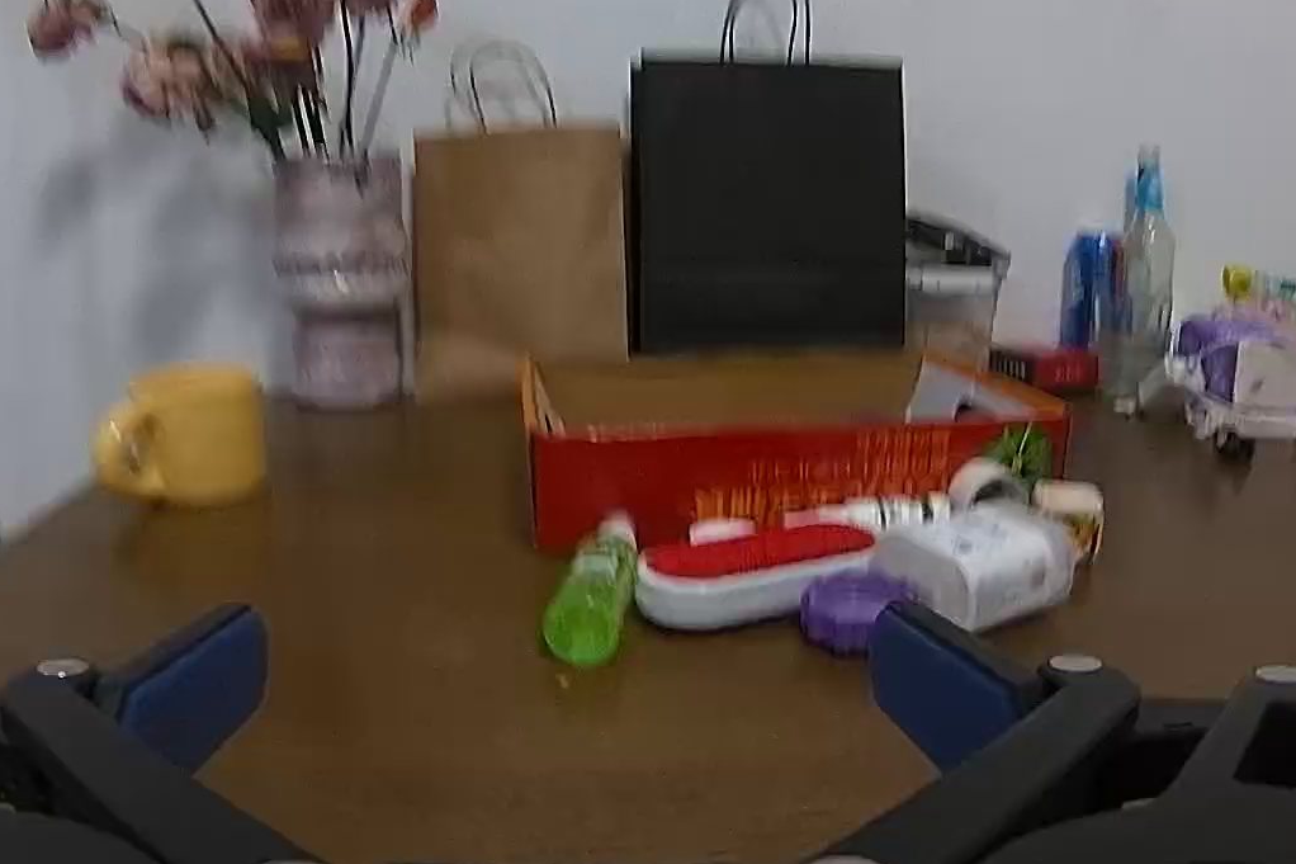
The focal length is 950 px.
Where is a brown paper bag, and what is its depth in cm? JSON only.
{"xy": [515, 207], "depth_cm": 90.4}
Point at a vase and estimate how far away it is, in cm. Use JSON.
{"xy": [339, 236], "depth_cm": 84.3}
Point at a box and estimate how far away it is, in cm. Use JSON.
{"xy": [699, 437], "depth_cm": 51.1}
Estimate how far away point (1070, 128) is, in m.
0.945
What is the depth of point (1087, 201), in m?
0.961
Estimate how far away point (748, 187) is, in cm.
85.2
